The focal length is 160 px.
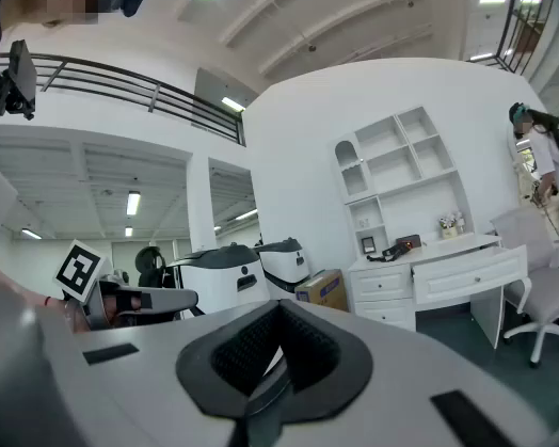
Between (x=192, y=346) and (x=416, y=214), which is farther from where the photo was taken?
(x=416, y=214)

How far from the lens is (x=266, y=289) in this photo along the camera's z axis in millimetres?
1091

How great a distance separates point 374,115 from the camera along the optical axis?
1384 millimetres

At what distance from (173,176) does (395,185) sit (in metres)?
3.314

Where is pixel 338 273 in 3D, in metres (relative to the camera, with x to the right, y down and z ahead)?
(0.588, 0.500, 1.509)

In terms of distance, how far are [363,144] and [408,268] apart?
51.24 inches

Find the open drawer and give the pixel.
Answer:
[468, 269]

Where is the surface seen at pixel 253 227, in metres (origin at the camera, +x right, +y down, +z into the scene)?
(-0.847, 0.139, 5.156)

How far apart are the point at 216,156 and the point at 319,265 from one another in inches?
79.87

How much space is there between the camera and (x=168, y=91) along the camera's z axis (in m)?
1.853

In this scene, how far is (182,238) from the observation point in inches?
232.55

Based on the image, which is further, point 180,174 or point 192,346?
point 180,174

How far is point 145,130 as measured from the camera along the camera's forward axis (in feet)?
4.581

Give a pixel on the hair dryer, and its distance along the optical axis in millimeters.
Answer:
(403,249), 970 millimeters

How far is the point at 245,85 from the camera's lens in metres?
3.332

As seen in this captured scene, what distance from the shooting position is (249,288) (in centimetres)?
95.6

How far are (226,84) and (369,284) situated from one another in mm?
4893

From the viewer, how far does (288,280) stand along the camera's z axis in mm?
1403

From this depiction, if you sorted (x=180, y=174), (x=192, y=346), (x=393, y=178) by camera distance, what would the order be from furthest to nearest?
(x=180, y=174) → (x=393, y=178) → (x=192, y=346)
